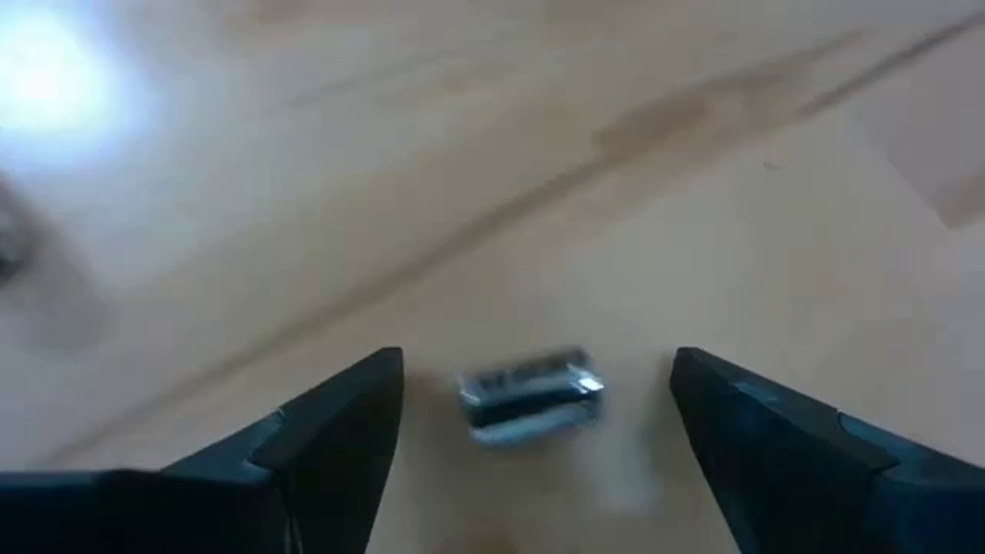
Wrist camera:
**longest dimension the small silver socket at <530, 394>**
2.9 cm.

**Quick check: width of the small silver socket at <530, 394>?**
1.6 cm.

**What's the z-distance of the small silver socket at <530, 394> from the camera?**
10.3 cm.

